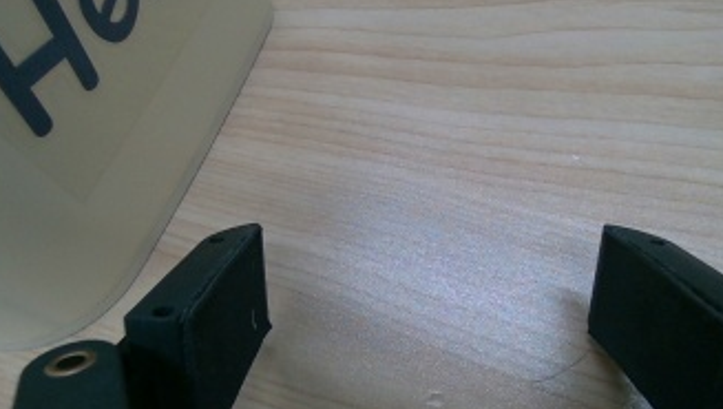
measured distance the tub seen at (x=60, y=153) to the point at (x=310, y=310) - 5.9 centimetres
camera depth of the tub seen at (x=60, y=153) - 9.3 centimetres
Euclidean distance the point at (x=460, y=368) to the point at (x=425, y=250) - 2.9 centimetres
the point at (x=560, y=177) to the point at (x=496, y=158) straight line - 1.7 centimetres
